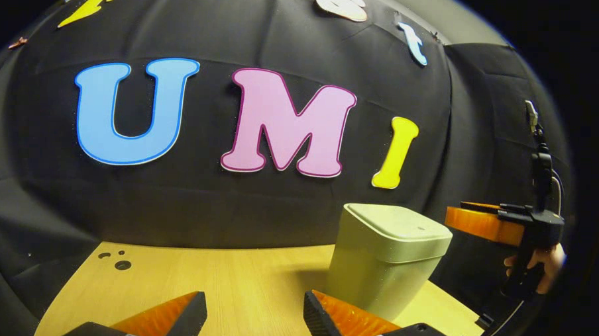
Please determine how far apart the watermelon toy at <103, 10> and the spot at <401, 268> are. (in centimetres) not found
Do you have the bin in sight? yes
